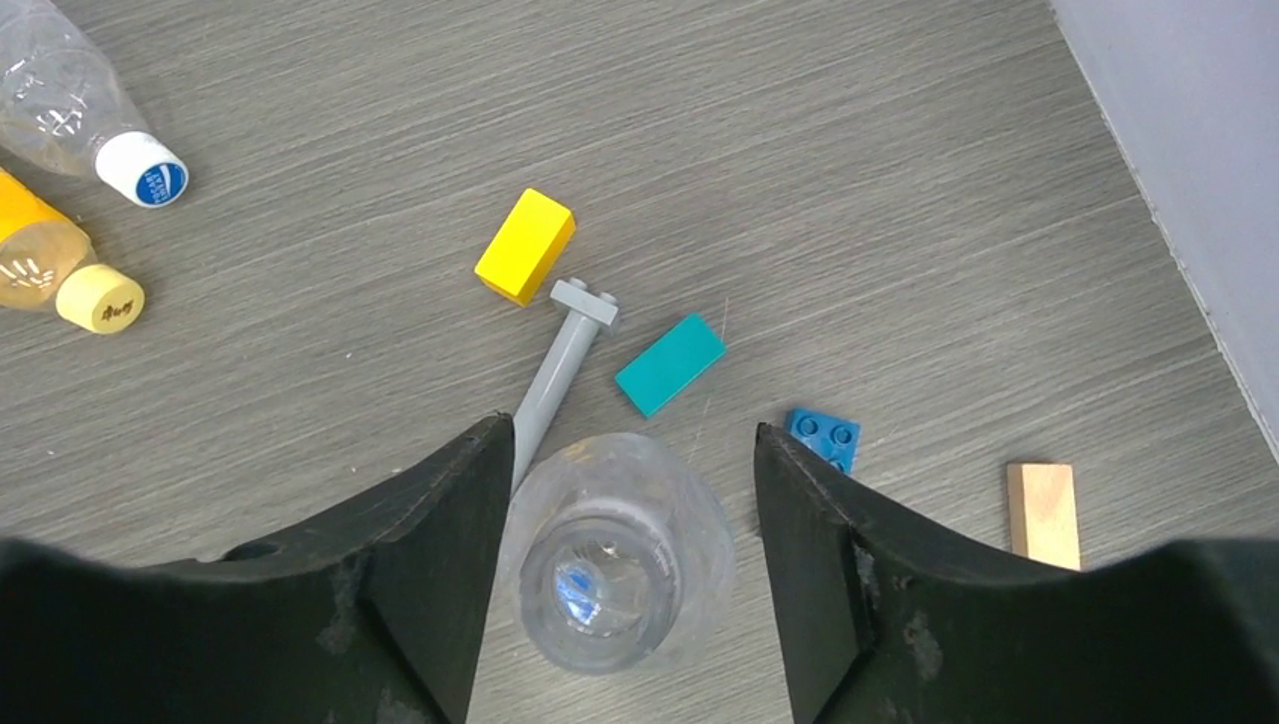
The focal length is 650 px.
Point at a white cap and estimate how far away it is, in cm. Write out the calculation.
Location: (139, 166)
Opposite edges: (124, 195), (160, 143)
Size in the image = √((160 - 124)² + (195 - 143)²) = 63 px
Real size ≈ 3.0 cm
Distance from the camera = focal length · real size / size in the image = 650 · 3.0 / 63 = 31.0 cm
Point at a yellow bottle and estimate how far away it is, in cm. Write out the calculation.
Location: (55, 279)
Opposite edges: (19, 308), (79, 230)
Size in the image = √((79 - 19)² + (308 - 230)²) = 98 px
Real size ≈ 4.5 cm
Distance from the camera = focal length · real size / size in the image = 650 · 4.5 / 98 = 29.8 cm
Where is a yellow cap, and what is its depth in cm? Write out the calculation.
Location: (100, 294)
Opposite edges: (86, 328), (115, 270)
Size in the image = √((115 - 86)² + (328 - 270)²) = 65 px
Real size ≈ 3.0 cm
Distance from the camera = focal length · real size / size in the image = 650 · 3.0 / 65 = 30.0 cm
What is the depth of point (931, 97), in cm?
35.8
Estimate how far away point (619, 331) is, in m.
0.335
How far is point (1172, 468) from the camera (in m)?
0.325
